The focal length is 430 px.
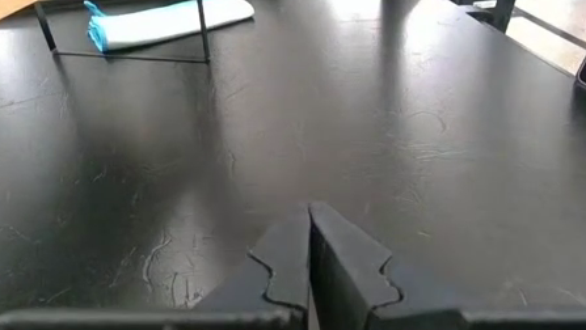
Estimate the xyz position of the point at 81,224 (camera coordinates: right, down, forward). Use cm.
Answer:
(-13.5, 3.8, 26.5)

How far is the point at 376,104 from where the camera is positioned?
1.216 feet

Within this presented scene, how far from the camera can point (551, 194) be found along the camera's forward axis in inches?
10.93

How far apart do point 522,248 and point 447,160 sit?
0.272ft

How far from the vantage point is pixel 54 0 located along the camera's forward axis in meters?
0.612

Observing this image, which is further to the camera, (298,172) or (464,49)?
(464,49)

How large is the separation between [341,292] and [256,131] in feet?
0.904

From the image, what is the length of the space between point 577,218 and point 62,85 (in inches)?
17.51

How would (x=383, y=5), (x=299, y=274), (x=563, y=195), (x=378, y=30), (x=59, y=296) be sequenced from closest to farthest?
(x=299, y=274) → (x=59, y=296) → (x=563, y=195) → (x=378, y=30) → (x=383, y=5)

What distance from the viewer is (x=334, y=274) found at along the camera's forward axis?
0.257 feet

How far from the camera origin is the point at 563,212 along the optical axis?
265 mm

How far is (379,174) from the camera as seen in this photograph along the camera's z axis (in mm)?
298

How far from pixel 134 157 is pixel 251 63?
0.581 feet

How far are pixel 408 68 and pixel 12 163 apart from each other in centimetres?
35.9

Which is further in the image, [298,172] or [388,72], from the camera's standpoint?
[388,72]

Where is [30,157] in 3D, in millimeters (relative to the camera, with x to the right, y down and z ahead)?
(-207, -6, 322)

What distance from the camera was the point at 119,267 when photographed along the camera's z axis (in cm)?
23.8

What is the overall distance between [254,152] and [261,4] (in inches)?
13.52

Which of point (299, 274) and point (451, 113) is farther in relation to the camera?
point (451, 113)

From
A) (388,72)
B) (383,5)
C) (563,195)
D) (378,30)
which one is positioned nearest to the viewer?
(563,195)

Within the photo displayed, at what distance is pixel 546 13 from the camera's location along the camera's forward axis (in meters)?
2.500

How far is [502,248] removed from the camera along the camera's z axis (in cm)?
24.4

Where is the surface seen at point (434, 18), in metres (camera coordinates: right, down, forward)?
(0.172, -0.178, 0.519)
